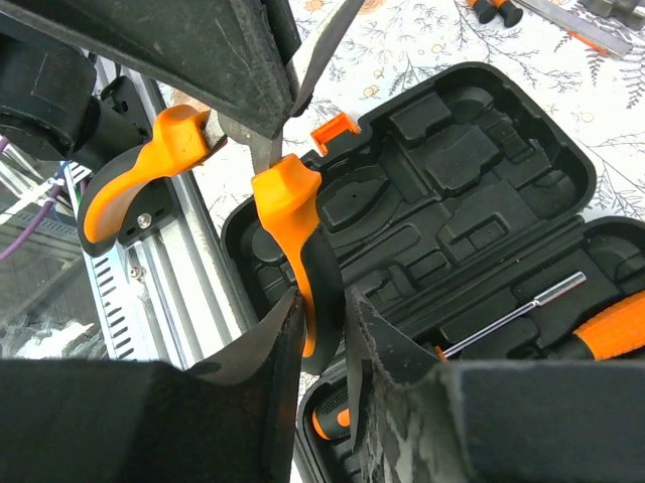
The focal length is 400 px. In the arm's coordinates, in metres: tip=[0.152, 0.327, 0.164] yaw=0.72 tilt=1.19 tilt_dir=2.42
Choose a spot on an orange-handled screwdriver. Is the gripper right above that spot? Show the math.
Orange-handled screwdriver: at (615, 332)
Going straight down, the gripper lands at: (324, 295)
Error right in the picture ≈ 0.133 m
Error up in the picture ≈ -0.008 m
Picture right, in the arm's axes = (cos(yaw), sin(yaw)) = (cos(0.72), sin(0.72)) = (0.752, 0.659)
Picture up, in the arm's axes = (-sin(yaw), cos(yaw)) = (-0.659, 0.752)
Move = error right * picture right + error up * picture up = 0.133 * (0.752, 0.659) + (-0.008) * (-0.659, 0.752) = (0.105, 0.082) m
Goal = tip + move = (0.152, 0.327) + (0.105, 0.082) = (0.257, 0.409) m
Distance to move = sqrt(0.105^2 + 0.082^2) = 0.133 m
Lined up (within 0.02 m)? 0.133 >= 0.02, so no
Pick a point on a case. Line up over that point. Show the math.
Case: at (448, 203)
Going straight down, the gripper lands at: (324, 295)
Error right in the picture ≈ 0.049 m
Error up in the picture ≈ 0.090 m
Picture right, in the arm's axes = (cos(yaw), sin(yaw)) = (cos(0.72), sin(0.72)) = (0.752, 0.659)
Picture up, in the arm's axes = (-sin(yaw), cos(yaw)) = (-0.659, 0.752)
Move = error right * picture right + error up * picture up = 0.049 * (0.752, 0.659) + 0.090 * (-0.659, 0.752) = (-0.022, 0.100) m
Goal = tip + move = (0.152, 0.327) + (-0.022, 0.100) = (0.130, 0.427) m
Distance to move = sqrt((-0.022)^2 + 0.100^2) = 0.102 m
Already lined up (within 0.02 m)? 0.102 >= 0.02, so no
